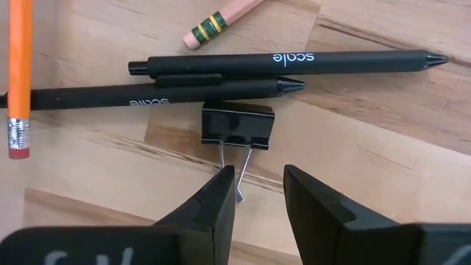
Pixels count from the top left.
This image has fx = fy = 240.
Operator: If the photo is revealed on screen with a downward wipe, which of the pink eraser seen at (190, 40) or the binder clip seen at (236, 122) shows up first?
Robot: the pink eraser
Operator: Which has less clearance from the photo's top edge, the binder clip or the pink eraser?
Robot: the pink eraser
